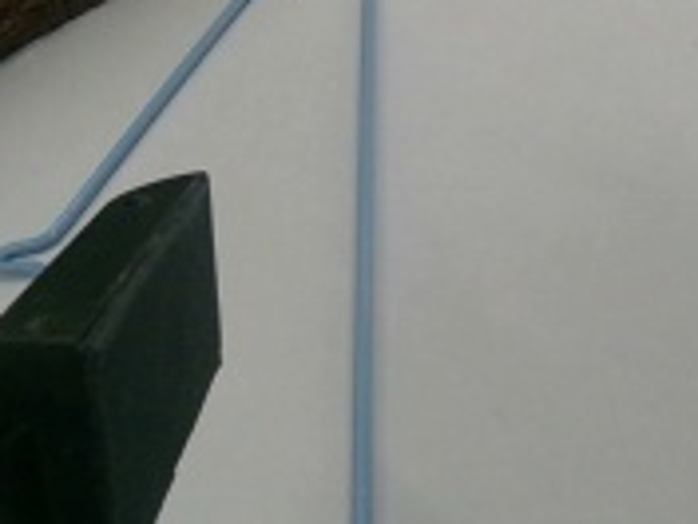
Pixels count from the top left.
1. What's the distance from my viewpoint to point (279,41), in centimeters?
Maybe 31.3 cm.
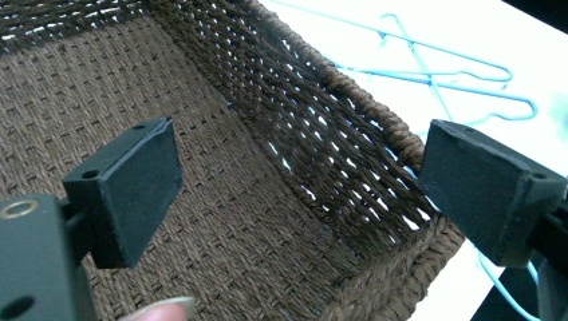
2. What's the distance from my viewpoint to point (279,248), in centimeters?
Maybe 21.1 cm.
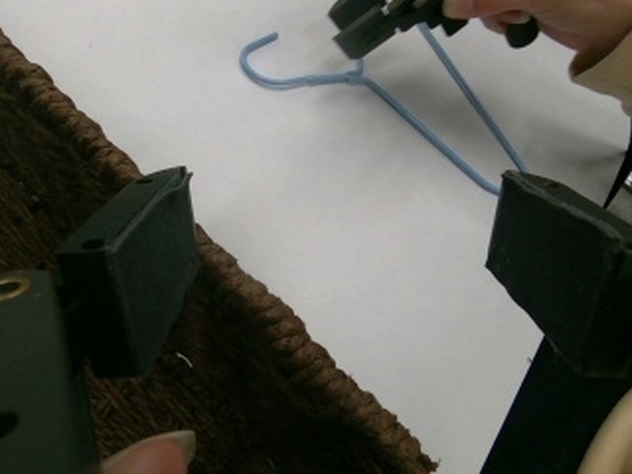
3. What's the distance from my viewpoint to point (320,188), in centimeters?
Maybe 28.1 cm.
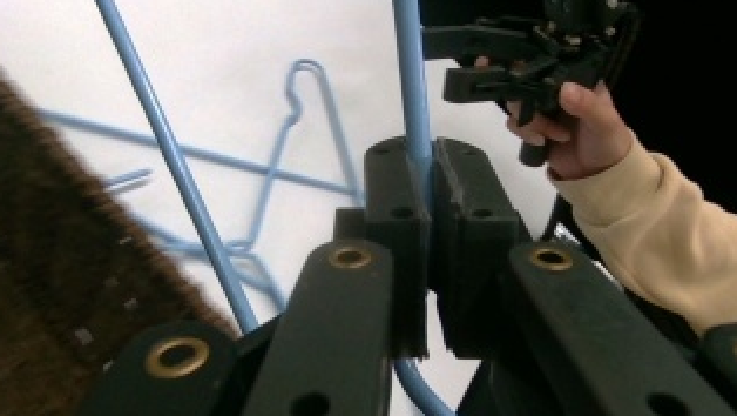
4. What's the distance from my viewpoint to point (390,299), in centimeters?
Maybe 7.1 cm.
